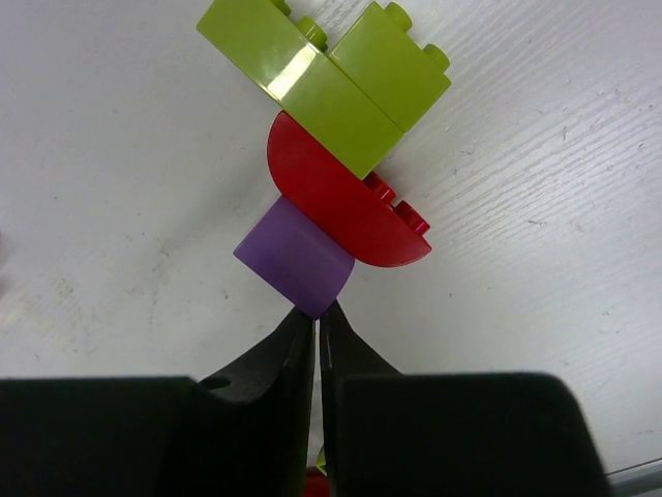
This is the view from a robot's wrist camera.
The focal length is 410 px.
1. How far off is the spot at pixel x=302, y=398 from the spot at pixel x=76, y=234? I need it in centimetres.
roughly 19.6 centimeters
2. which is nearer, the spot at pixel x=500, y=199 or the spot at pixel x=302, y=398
the spot at pixel x=302, y=398
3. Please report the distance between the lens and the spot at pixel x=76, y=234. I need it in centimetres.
roughly 19.4 centimeters
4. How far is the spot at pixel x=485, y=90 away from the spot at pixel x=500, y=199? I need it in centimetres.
roughly 4.1 centimeters
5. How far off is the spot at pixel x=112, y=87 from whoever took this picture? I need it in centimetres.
roughly 16.0 centimeters
